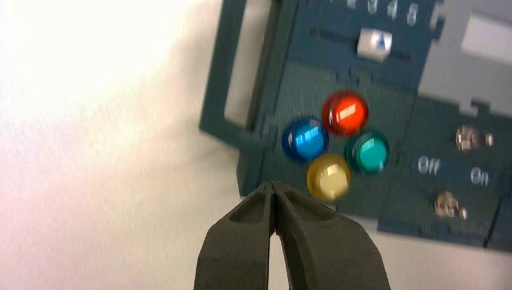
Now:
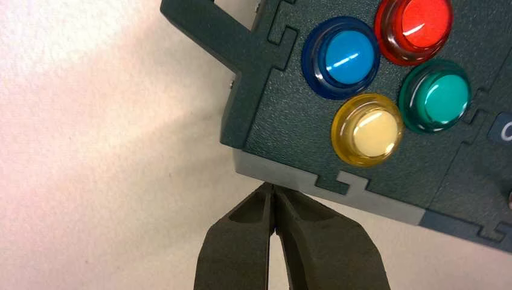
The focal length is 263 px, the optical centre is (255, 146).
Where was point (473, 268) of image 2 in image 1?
[434, 265]
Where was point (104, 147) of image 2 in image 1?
[142, 171]
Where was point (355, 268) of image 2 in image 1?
on the gripper
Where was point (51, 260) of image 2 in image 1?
[98, 258]
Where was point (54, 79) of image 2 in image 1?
[108, 123]
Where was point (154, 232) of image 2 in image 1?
[177, 236]
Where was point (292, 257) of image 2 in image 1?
on the gripper
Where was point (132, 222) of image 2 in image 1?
[160, 228]
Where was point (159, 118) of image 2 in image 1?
[182, 149]
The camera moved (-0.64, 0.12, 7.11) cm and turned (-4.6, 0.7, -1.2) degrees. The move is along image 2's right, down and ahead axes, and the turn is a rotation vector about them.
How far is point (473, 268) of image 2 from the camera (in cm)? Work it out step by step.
In image 1: (434, 265)
Lens distortion: small
Corrected for the turn = (434, 265) rotated by (4.6, -0.7, 1.2) degrees = (421, 243)
Shift in x = 421 - 473 = -52 px
Pixels from centre = 421 - 255 = 166 px
Depth = (focal length * move right - pixels from centre * move ahead) / shift = (263 * (-0.64) - 166 * 7.11) / (-52) = (-168.32 - 1180.26) / (-52) = -1348.58 / (-52) = 25.9 cm
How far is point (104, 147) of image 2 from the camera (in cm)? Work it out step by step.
In image 1: (142, 171)
Lens distortion: small
Corrected for the turn = (142, 171) rotated by (4.6, -0.7, 1.2) degrees = (138, 147)
Shift in x = 138 - 104 = 34 px
Pixels from centre = 138 - 255 = -117 px
Depth = (focal length * move right - pixels from centre * move ahead) / shift = (263 * (-0.64) - (-117) * 7.11) / 34 = (-168.32 - (-831.87)) / 34 = 663.55 / 34 = 19.5 cm
